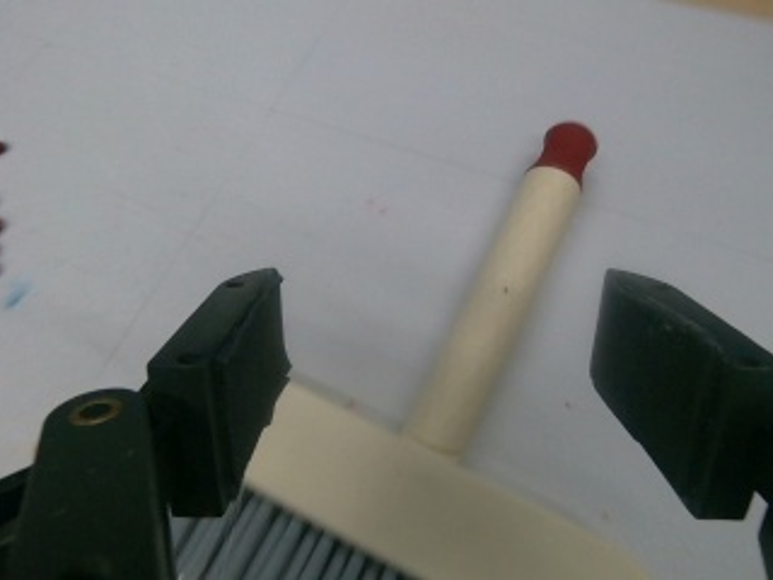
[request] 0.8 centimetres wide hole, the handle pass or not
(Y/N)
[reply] N
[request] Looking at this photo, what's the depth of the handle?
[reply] It's roughly 17.5 centimetres from the lens.
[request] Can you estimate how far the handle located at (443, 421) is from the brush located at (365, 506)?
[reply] Best guess: 3.7 centimetres.
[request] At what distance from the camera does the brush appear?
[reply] I'd estimate 15.7 centimetres.
